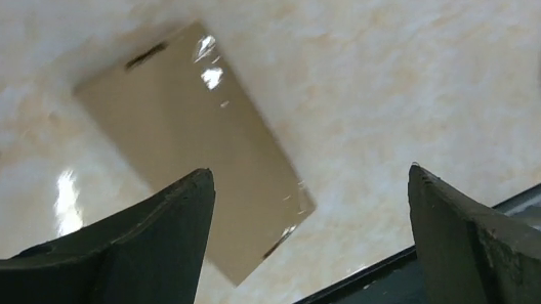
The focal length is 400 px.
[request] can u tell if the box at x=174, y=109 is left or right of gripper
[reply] left
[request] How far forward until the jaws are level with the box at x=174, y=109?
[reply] ~99 millimetres
